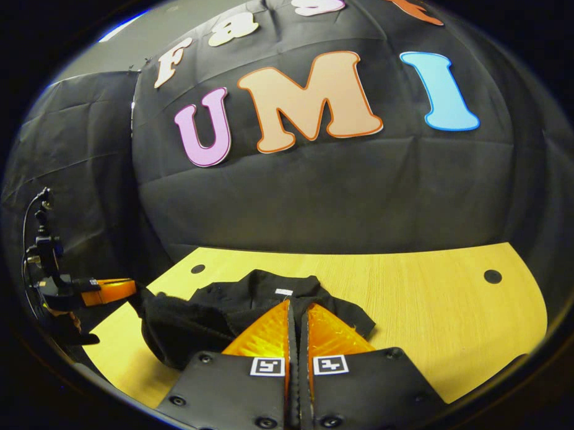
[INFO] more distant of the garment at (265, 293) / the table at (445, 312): The garment
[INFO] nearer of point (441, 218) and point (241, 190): Point (441, 218)
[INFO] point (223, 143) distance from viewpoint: 633 mm
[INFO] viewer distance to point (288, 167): 582 mm
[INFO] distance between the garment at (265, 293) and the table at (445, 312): 406 mm
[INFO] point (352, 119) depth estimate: 465 mm
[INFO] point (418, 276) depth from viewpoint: 386 mm
